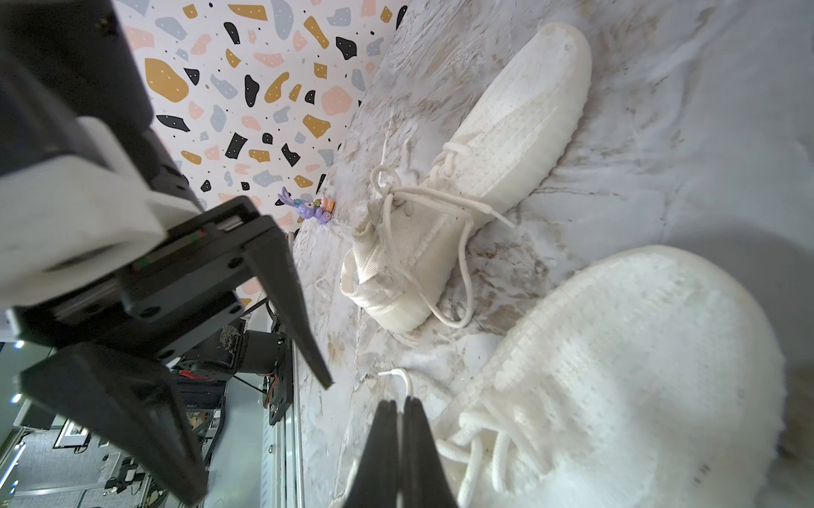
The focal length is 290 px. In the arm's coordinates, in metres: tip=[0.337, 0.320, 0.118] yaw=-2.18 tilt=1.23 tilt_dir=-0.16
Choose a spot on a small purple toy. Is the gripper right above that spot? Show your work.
Small purple toy: pixel (308, 211)
Going straight down, the gripper lands at: (491, 420)
Error right in the image ≈ -0.318 m
Error up in the image ≈ 0.304 m
Image right, in the arm's axes = (cos(yaw), sin(yaw)) = (cos(-2.18), sin(-2.18)) = (-0.572, -0.820)
Image up, in the arm's axes = (-sin(yaw), cos(yaw)) = (0.820, -0.572)
Move = error right × image right + error up × image up = -0.318 × (-0.572, -0.820) + 0.304 × (0.820, -0.572) = (0.431, 0.087) m
New position = tip + move = (0.337, 0.320) + (0.431, 0.087) = (0.768, 0.407) m
Length of the move = √(0.431² + 0.087²) = 0.440 m
Lined up (within 0.02 m)? 0.440 ≥ 0.02, so no
